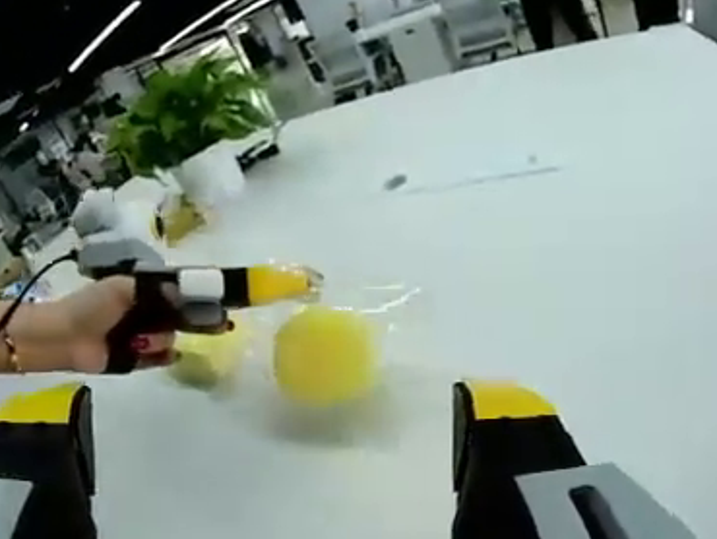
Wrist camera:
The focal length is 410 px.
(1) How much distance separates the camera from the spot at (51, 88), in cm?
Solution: 410.3
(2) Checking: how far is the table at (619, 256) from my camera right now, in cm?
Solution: 32.2
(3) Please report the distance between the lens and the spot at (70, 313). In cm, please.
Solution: 25.5
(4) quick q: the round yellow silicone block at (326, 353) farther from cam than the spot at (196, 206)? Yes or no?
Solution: no
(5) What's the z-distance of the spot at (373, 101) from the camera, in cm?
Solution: 109.0
